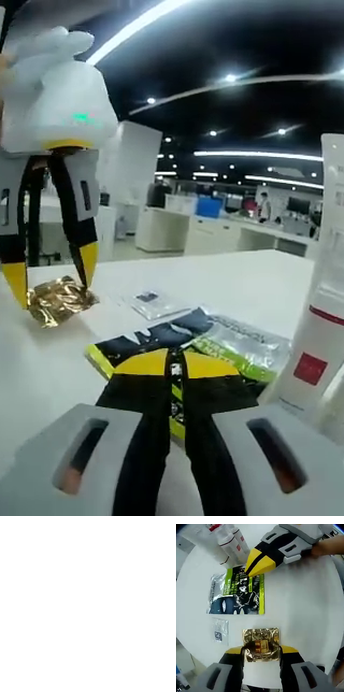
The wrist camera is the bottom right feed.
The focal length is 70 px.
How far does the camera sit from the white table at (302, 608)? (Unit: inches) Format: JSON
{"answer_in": 5.1}
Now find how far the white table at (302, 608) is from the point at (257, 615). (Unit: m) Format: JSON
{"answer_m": 0.093}
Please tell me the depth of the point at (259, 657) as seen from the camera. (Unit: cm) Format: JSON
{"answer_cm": 9.8}
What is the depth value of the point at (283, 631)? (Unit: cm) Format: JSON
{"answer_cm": 13.2}
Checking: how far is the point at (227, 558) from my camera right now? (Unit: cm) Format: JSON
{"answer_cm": 13.3}
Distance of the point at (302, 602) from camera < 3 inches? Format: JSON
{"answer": false}
